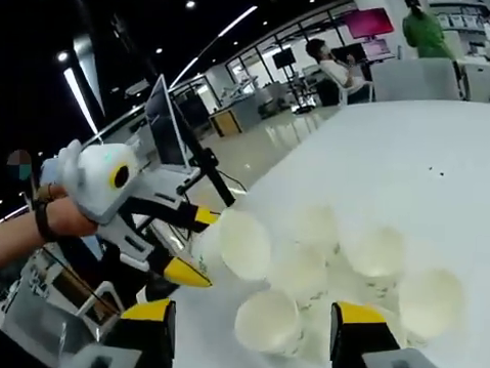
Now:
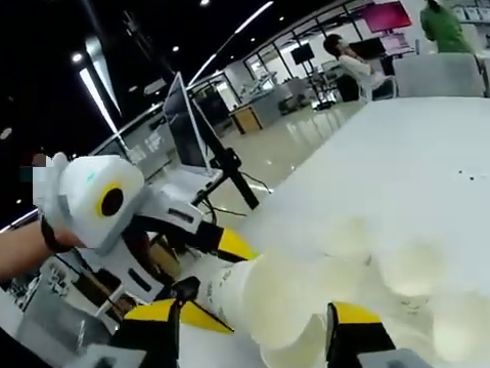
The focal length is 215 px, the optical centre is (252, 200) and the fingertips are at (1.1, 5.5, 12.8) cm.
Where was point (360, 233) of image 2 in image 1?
[330, 221]
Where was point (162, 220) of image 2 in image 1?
[150, 201]
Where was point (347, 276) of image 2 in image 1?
[317, 261]
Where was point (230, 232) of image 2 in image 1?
[203, 208]
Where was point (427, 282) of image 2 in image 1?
[392, 264]
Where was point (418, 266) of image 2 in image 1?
[384, 250]
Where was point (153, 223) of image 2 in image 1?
[143, 205]
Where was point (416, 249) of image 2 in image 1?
[381, 234]
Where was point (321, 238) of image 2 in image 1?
[293, 227]
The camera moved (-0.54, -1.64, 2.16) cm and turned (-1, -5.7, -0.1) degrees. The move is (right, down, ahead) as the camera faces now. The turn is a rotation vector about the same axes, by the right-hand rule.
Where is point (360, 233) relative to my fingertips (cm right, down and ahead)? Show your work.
In image 1: (330, 221)
Lens distortion: too large to triangulate
Depth by eye ~ 24.3 cm
Right of the camera ~ 13.6 cm
Down from the camera ~ 4.1 cm
Offset = (right, down, depth) - fingertips = (13.6, 4.1, 24.3) - (1.1, 5.5, 12.8) = (12.5, -1.4, 11.5) cm
Between the fingers? no
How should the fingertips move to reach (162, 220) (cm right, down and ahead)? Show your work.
In image 1: (150, 201)
Lens distortion: too large to triangulate
Depth by eye ~ 19.4 cm
Right of the camera ~ -8.7 cm
Down from the camera ~ 2.0 cm
Offset = (right, down, depth) - fingertips = (-8.7, 2.0, 19.4) - (1.1, 5.5, 12.8) = (-9.8, -3.5, 6.6) cm
Between the fingers? no
